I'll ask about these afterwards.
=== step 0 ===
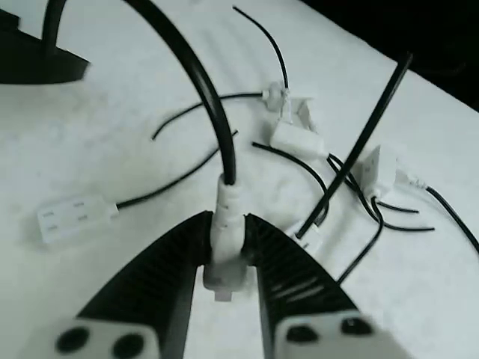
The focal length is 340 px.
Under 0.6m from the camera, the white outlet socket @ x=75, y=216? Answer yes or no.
yes
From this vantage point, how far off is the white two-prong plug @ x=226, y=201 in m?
0.114
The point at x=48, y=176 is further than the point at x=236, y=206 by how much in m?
0.173
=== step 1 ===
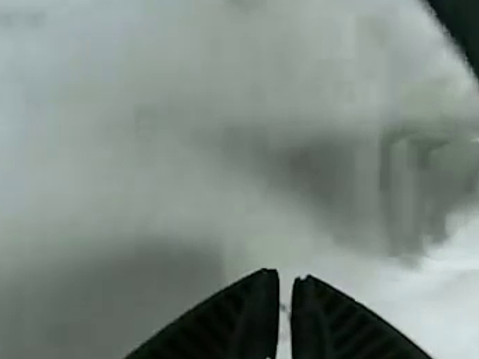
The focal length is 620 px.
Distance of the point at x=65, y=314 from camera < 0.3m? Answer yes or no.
yes
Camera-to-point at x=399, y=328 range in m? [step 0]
0.271
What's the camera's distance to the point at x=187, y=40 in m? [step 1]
0.152
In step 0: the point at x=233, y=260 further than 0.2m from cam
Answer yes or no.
no
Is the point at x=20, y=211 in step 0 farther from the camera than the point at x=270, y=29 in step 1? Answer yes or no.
yes
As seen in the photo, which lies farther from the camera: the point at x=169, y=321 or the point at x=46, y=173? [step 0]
point at x=46, y=173
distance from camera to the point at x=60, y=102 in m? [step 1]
0.151
